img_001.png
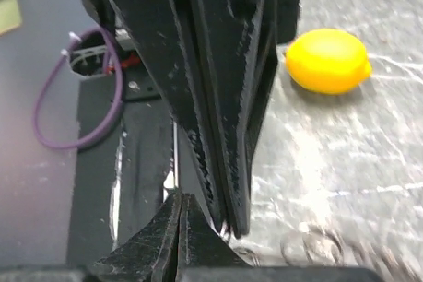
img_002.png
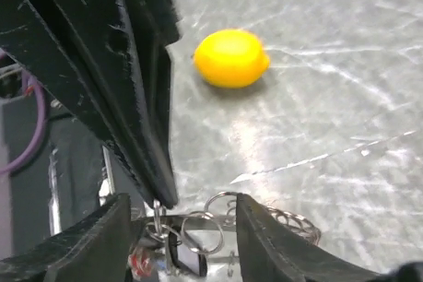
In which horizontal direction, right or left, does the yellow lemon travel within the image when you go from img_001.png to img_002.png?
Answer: Left.
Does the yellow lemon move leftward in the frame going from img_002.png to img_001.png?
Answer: No.
